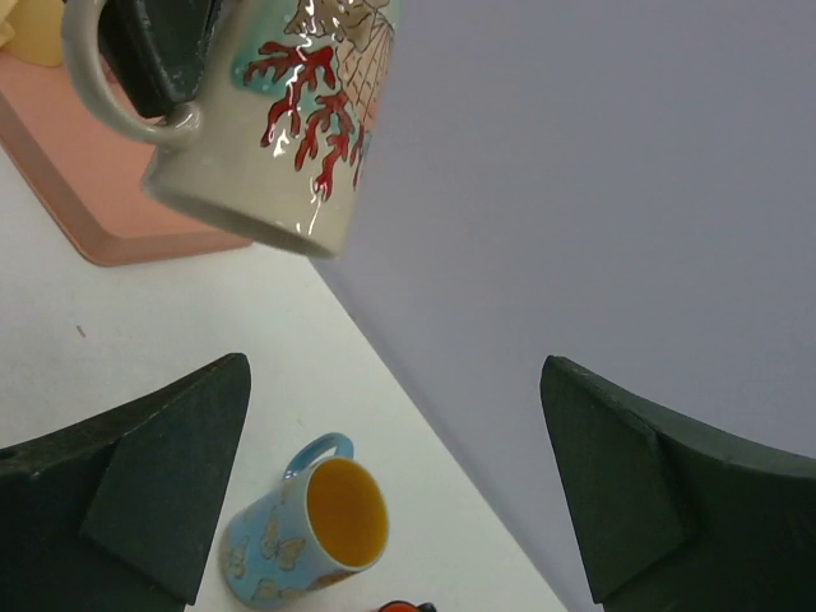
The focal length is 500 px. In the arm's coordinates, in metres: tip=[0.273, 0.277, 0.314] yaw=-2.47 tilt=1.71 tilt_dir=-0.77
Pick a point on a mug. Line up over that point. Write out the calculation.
Mug: pixel (282, 551)
Spot straight below the gripper: below the picture
Error right in the picture ≈ 0.111 m
Error up in the picture ≈ 0.060 m
Picture right, in the arm's axes = (cos(yaw), sin(yaw)) = (cos(-2.47), sin(-2.47)) = (-0.783, -0.622)
Picture up, in the arm's axes = (-sin(yaw), cos(yaw)) = (0.622, -0.783)
Move = error right × picture right + error up × picture up = 0.111 × (-0.783, -0.622) + 0.060 × (0.622, -0.783) = (-0.050, -0.116) m
Target = tip + move = (0.273, 0.277) + (-0.050, -0.116) = (0.223, 0.161) m
Length of the move = √((-0.050)² + (-0.116)²) = 0.126 m
Lined up before the move (within 0.02 m)? 0.126 ≥ 0.02, so no
